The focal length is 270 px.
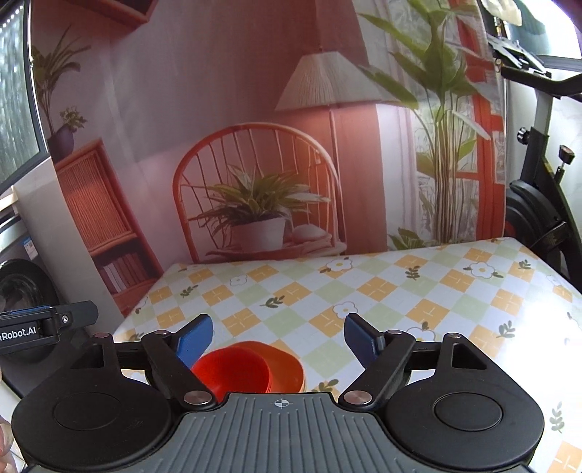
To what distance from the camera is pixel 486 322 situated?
0.33 m

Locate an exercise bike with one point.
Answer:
(538, 204)

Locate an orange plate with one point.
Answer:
(287,368)

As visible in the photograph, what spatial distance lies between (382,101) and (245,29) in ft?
1.13

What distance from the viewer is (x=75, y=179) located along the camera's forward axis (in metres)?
0.58

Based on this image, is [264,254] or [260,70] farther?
[264,254]

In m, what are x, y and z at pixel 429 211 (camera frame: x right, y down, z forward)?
(0.401, -0.112, 0.638)

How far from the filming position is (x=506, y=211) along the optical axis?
0.65 meters

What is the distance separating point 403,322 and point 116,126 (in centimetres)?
73.9

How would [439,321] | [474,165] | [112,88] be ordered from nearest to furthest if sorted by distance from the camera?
[439,321] < [112,88] < [474,165]

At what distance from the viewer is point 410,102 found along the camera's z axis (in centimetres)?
51.0

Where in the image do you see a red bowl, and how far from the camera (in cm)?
(233, 371), 31.9 cm

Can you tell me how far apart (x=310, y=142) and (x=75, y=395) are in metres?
0.61

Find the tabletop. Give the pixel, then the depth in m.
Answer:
(400, 291), 0.452 m

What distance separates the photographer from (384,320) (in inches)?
15.92

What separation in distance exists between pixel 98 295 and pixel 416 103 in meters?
1.51

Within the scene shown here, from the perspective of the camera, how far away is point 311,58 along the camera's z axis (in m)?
0.47

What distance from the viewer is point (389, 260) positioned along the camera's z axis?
0.55m

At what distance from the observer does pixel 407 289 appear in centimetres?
45.1

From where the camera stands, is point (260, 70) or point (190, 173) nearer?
point (260, 70)

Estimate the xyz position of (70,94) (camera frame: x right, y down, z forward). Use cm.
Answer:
(-54.6, -41.8, 46.1)
